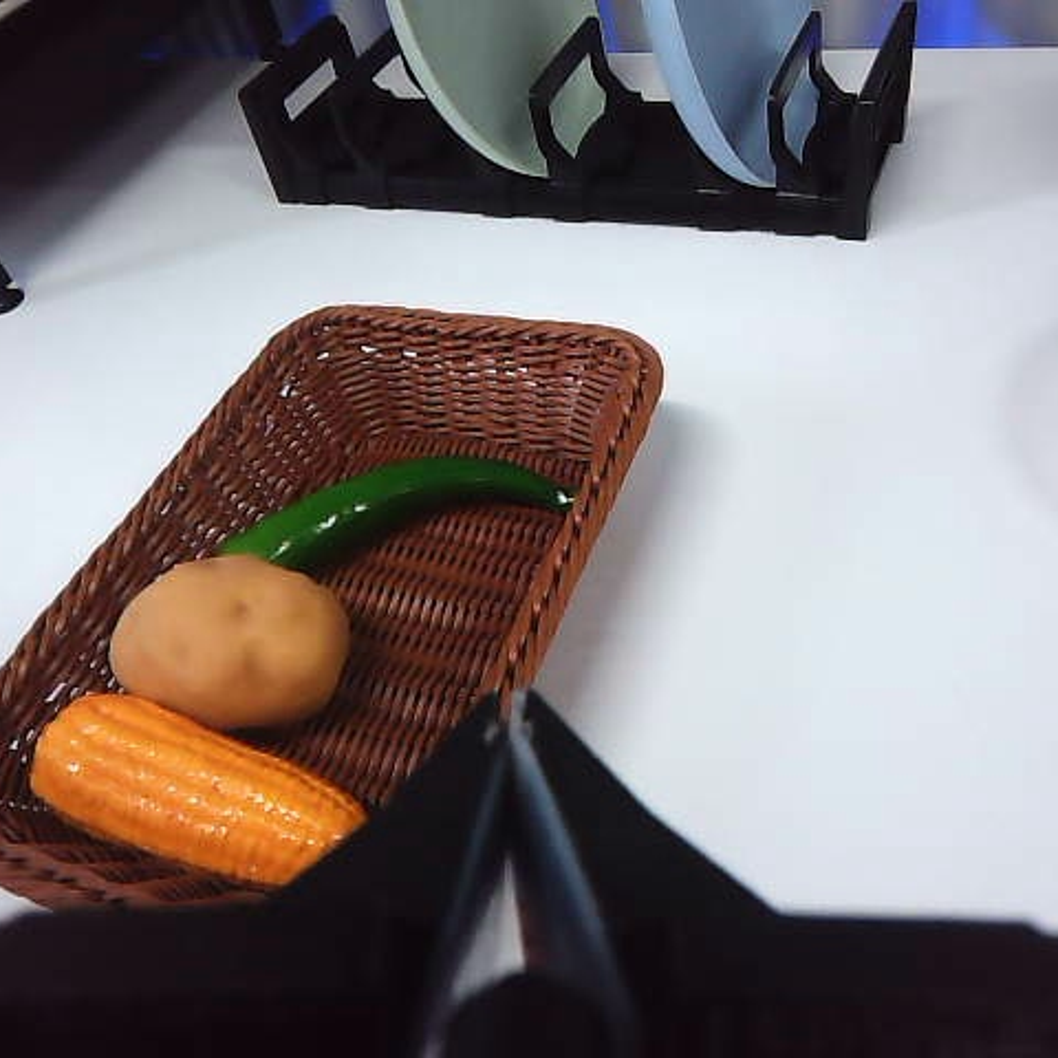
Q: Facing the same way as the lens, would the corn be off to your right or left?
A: Left.
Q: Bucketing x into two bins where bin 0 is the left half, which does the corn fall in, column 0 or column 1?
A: Column 0.
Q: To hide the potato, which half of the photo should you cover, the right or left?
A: Left.
